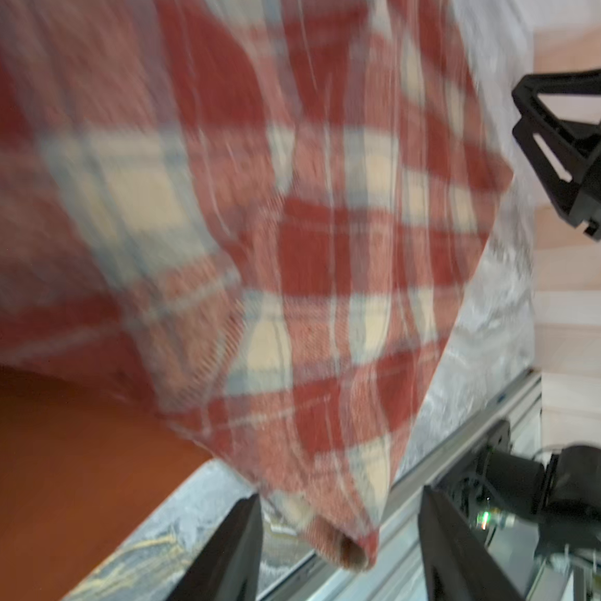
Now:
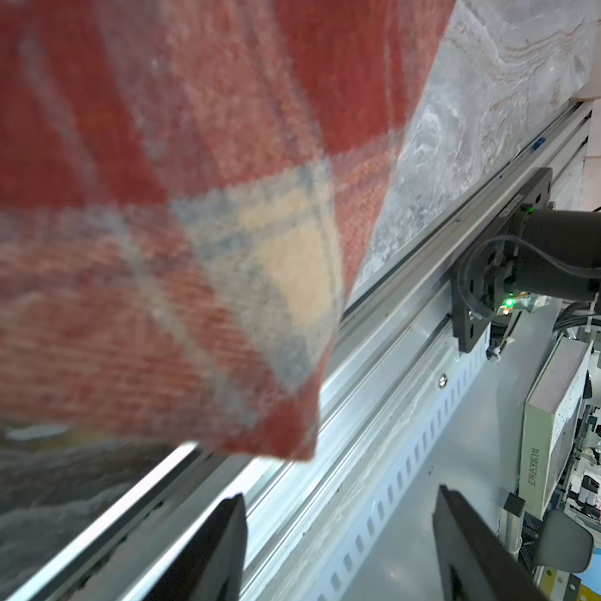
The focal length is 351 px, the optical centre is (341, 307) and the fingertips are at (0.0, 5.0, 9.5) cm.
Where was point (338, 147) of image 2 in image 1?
[393, 428]
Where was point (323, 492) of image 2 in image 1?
out of view
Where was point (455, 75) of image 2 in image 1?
[441, 377]
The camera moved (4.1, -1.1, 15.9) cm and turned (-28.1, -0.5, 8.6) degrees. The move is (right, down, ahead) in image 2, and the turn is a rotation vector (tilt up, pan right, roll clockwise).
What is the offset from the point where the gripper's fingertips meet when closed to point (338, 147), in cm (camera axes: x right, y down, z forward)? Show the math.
Match in image 1: (393, 428)
Lens distortion: small, but non-square pixels can throw off triangulation
Estimated depth ≈ 10.6 cm
Right of the camera ≈ -0.1 cm
Down from the camera ≈ -4.6 cm
Offset = (right, down, depth) − fingertips = (-0.1, -4.6, 10.6) − (0.0, 5.0, 9.5) = (-0.1, -9.6, 1.1) cm
Between the fingers? no
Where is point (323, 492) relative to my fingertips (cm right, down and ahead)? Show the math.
Match in image 1: out of view, so can't triangulate
Estimated depth ≈ 16.2 cm
Right of the camera ≈ -0.8 cm
Down from the camera ≈ 8.0 cm
Offset = (right, down, depth) − fingertips = (-0.8, 8.0, 16.2) − (0.0, 5.0, 9.5) = (-0.8, 3.0, 6.7) cm
Between the fingers? no
